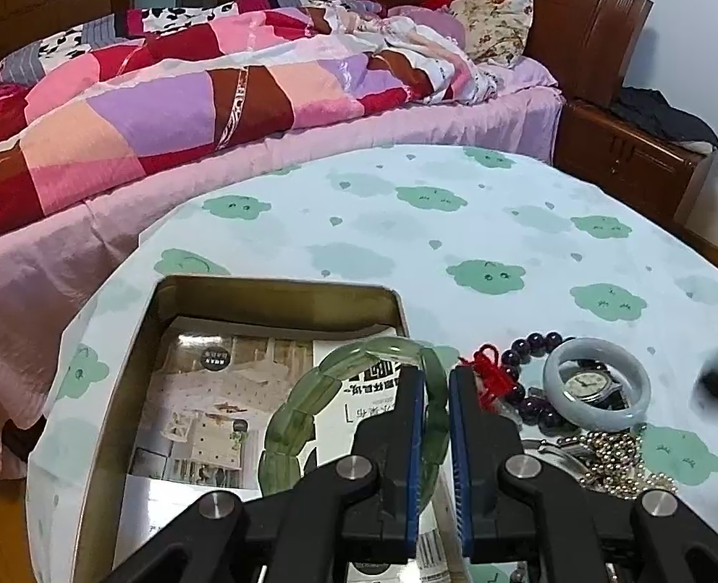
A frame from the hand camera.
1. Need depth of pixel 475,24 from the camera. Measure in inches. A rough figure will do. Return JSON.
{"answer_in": 57}
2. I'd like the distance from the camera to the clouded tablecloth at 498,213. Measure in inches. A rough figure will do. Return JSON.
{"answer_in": 17}
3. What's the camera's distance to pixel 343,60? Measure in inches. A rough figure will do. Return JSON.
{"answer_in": 42}
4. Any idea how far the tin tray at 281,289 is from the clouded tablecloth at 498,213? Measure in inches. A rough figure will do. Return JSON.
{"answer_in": 10}
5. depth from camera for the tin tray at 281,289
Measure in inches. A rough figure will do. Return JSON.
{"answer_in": 11}
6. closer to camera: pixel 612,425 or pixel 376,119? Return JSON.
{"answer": "pixel 612,425"}
